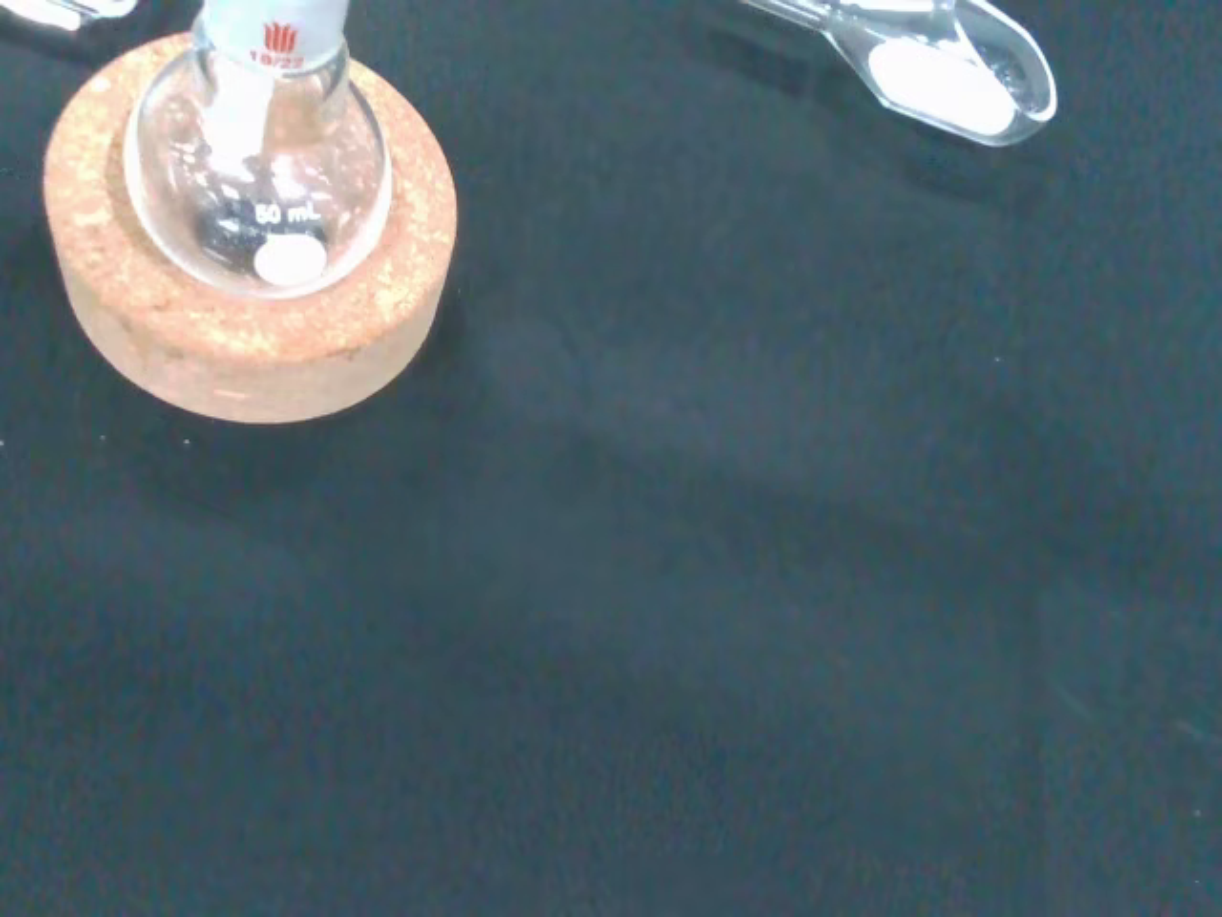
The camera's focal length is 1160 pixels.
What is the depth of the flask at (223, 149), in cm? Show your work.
Physical size ≈ 4.8 cm
Edge pixels: (123, 149), (386, 149)
Size in the image = 386 − 123 = 263 px
Depth = focal length × physical size / size in the image = 1160 × 4.8 / 263 = 21.2 cm
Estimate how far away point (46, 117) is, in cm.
25.6
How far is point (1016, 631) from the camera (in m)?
0.284
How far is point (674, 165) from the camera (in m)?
0.306
